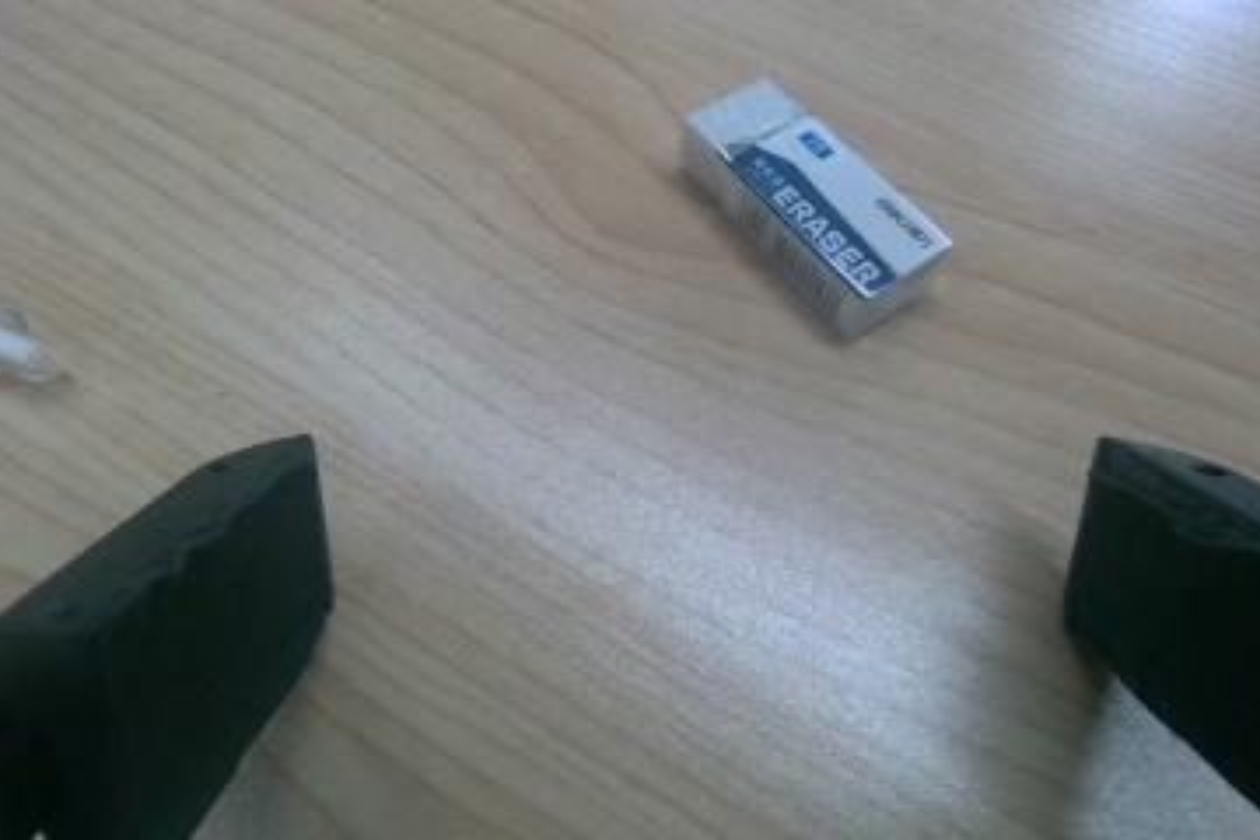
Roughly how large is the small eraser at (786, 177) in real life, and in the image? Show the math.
Physical size: about 4.5 cm
Endpoints: (711, 102), (909, 300)
Apparent size = sqrt((909 - 711)^2 + (300 - 102)^2) = 280 px
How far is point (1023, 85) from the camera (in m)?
0.14
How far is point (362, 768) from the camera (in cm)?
8.9
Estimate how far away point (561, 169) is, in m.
0.13
